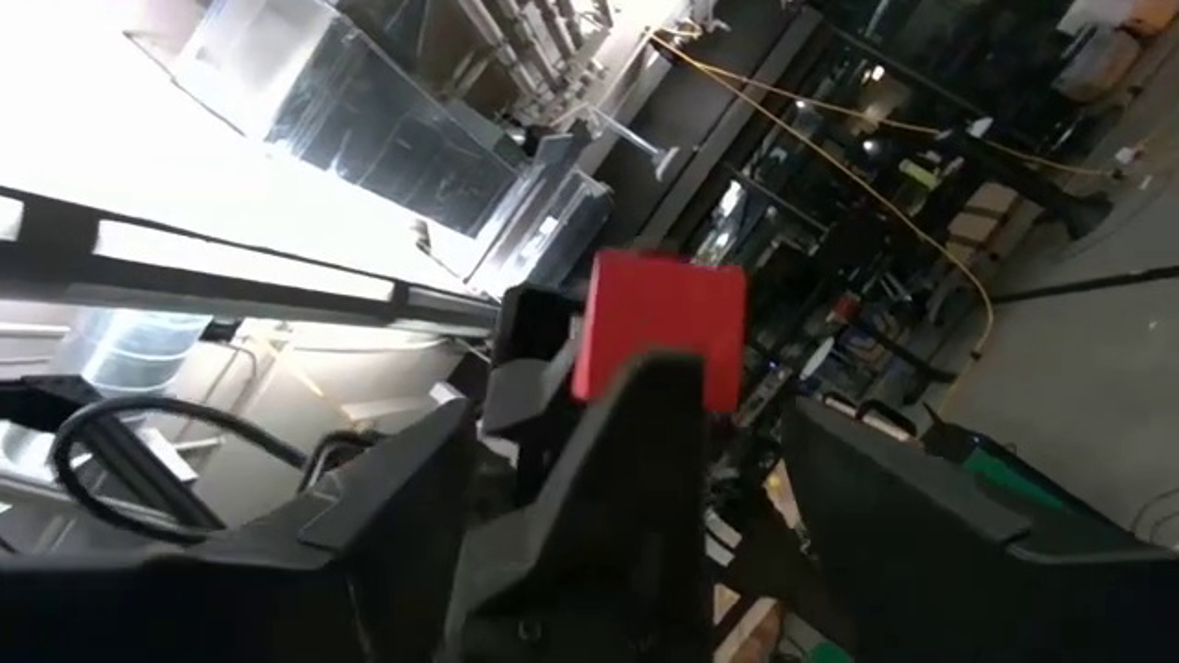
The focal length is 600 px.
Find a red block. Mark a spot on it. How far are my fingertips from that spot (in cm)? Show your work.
Where the fingertips would meet: at (644, 430), depth ≈ 10.9 cm
Red block: at (665, 304), depth ≈ 11.1 cm
Ahead = object depth - fingertip depth = 11.1 - 10.9 = 0.2 cm
Right of the fingertips ≈ 0.4 cm
Down from the fingertips ≈ -2.3 cm
Straight-line distance = √(ahead² + right² + down²) = √(0.2² + 0.4² + (-2.3)²) = 2.3 cm
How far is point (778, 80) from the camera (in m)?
4.551
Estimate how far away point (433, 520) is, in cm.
8.1
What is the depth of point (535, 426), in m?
0.164
